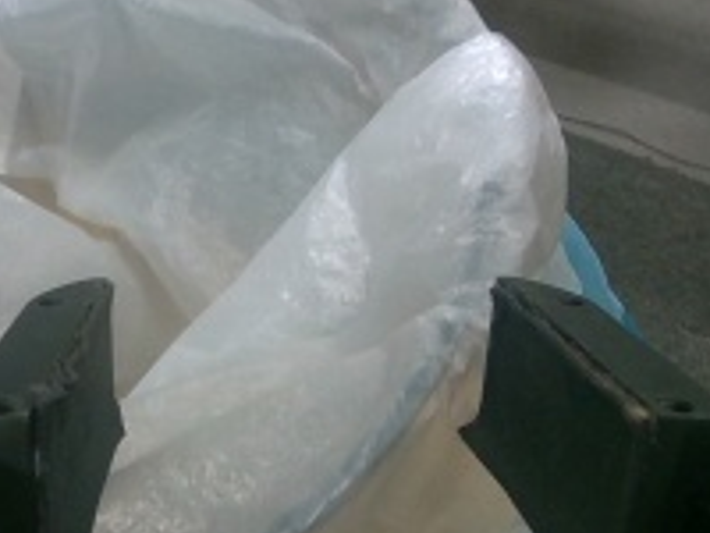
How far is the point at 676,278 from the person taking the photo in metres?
1.340

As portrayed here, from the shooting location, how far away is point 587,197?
145.5 cm

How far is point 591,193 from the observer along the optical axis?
146.0cm

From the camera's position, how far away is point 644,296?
1.310 meters

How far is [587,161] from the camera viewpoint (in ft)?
4.984

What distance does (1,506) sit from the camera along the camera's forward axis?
0.064m

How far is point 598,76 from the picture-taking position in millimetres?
1699

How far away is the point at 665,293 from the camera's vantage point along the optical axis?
1.318 metres
